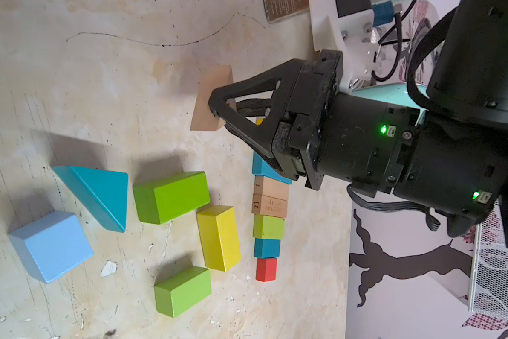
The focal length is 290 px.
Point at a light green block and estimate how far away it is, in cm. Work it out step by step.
Pixel: (188, 287)
Endpoints: (156, 306), (210, 278)
Apparent span = sqrt((210 - 156)**2 + (306 - 278)**2) = 61 px
Actual span ~ 5.5 cm
Distance = focal length * actual span / apparent span = 290 * 5.5 / 61 = 26.1 cm
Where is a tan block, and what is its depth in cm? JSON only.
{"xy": [270, 188], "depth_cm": 39.8}
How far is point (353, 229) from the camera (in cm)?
83.7
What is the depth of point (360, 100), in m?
0.20
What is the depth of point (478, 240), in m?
0.66
